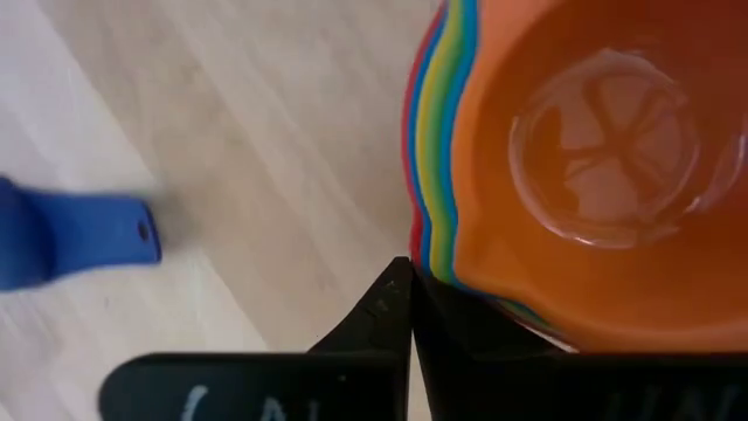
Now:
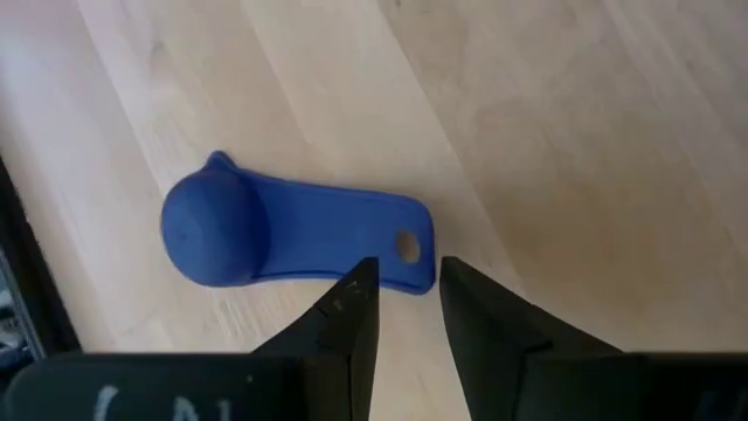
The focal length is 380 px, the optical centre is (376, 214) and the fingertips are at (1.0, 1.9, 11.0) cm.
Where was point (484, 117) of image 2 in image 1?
[158, 141]
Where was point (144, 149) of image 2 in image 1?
out of view
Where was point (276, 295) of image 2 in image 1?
[52, 289]
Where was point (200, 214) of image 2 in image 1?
out of view
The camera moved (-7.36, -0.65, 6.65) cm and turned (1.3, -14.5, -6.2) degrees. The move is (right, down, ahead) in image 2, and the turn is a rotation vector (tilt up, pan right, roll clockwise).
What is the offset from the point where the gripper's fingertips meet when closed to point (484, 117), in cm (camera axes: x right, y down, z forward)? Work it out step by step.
Match in image 1: (158, 141)
Lens distortion: small
With the camera's turn undone = (158, 141) rotated by (-1.3, 14.5, 6.2) degrees = (280, 141)
Parallax in x = 280 - 484 = -204 px
Pixels from centre = 280 - 376 = -96 px
Depth = (focal length * move right - pixels from centre * move ahead) / parallax = (380 * (-7.36) - (-96) * 6.65) / (-204) = (-2796.8 - (-638.4)) / (-204) = -2158.4 / (-204) = 10.6 cm
Right of the camera = (x - centre x) * depth / focal length = (484 - 376) * 10.6 / 380 = 3.0 cm
Down from the camera = (y - centre y) * depth / focal length = (117 - 214) * 10.6 / 380 = -2.7 cm
From the fingertips = (right, down, depth) - fingertips = (3.0, -2.7, 10.6) - (1.0, 1.9, 11.0) = (2.0, -4.6, -0.4) cm
Between the fingers? no
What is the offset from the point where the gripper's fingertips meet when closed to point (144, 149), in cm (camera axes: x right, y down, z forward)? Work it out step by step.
Match in image 1: out of view, so can't triangulate
Depth by eye ~ 18.6 cm
Right of the camera = (x - centre x) * depth / focal length = (144 - 376) * 18.6 / 380 = -11.4 cm
Down from the camera = (y - centre y) * depth / focal length = (149 - 214) * 18.6 / 380 = -3.2 cm
From the fingertips = (right, down, depth) - fingertips = (-11.4, -3.2, 18.6) - (1.0, 1.9, 11.0) = (-12.4, -5.1, 7.6) cm
Between the fingers? no
